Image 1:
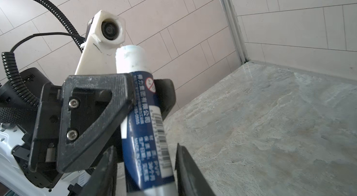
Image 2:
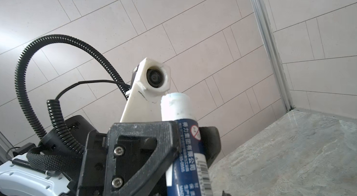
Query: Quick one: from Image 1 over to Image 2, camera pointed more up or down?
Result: up
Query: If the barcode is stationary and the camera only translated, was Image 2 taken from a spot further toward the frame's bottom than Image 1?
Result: no
